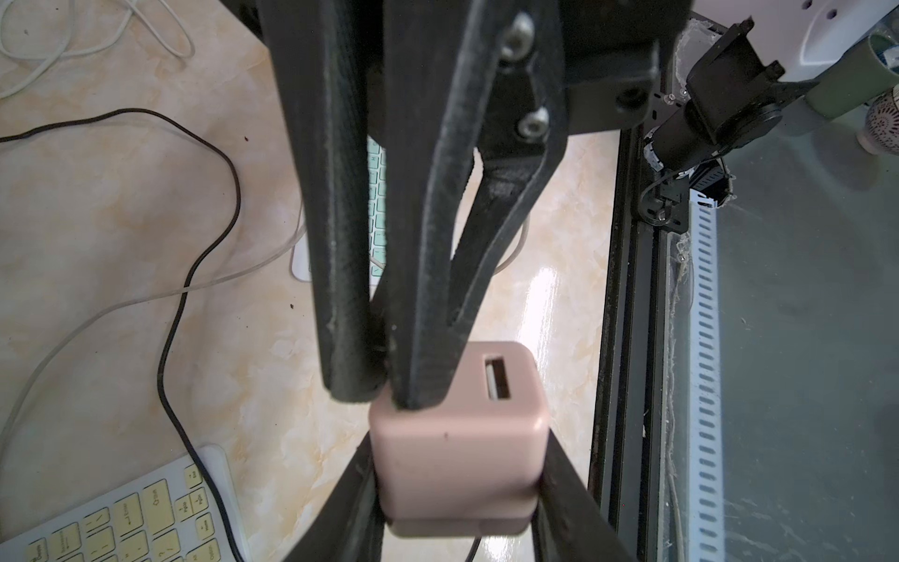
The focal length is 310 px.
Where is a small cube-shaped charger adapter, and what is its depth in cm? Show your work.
Position in the image: (460, 453)
Endpoints: (371, 442), (547, 436)
Apparent span = √((547 − 371)² + (442 − 436)²) = 176 px
Real span ≈ 3.8 cm
Depth = focal length × real span ÷ apparent span = 310 × 3.8 ÷ 176 = 6.7 cm
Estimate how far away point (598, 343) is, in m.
0.33
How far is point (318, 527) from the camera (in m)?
0.06
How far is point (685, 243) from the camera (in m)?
0.38
